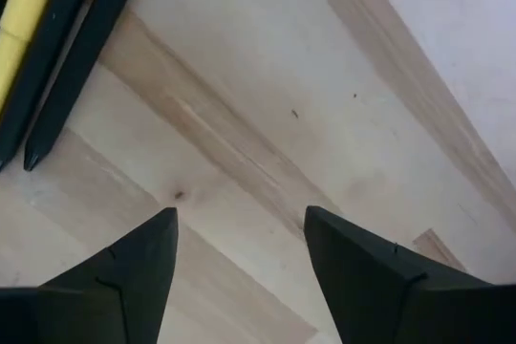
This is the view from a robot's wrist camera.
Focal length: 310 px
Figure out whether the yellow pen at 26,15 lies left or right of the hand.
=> Left
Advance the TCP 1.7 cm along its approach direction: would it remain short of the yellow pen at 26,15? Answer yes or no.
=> Yes
